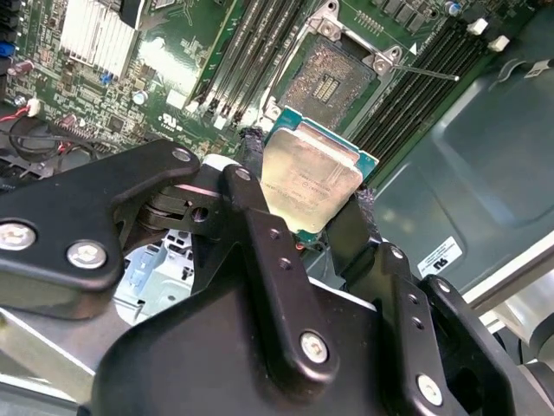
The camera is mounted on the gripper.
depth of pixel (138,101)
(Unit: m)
roughly 0.268 meters
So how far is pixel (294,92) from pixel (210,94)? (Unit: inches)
roughly 2.5 inches
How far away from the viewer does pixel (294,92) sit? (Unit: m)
roughly 0.260 meters
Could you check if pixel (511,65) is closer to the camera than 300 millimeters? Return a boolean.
true
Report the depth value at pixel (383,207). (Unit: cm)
roughly 29.1 centimeters
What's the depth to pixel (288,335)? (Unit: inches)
roughly 2.4 inches
